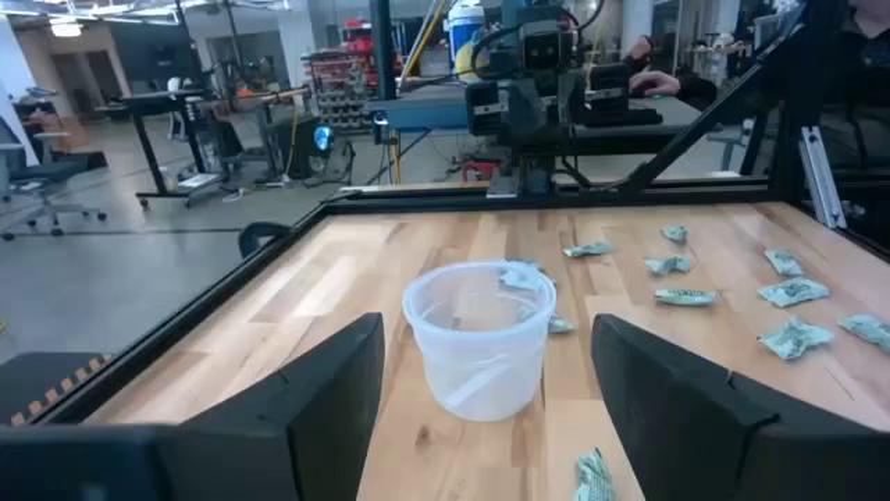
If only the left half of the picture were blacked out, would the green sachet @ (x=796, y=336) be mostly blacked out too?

No

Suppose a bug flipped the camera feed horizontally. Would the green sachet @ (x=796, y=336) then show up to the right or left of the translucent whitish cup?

Left

